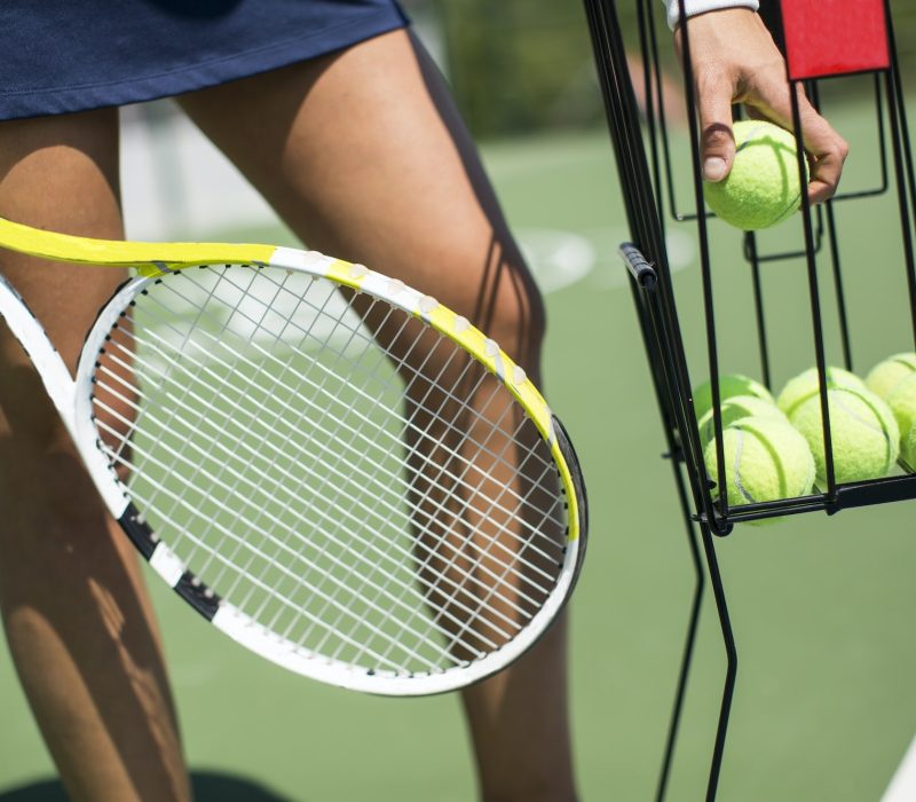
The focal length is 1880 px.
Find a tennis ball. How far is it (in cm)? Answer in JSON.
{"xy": [758, 178], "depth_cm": 113.0}
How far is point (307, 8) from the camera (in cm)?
127.4
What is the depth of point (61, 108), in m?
1.233
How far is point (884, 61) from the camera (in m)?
1.078
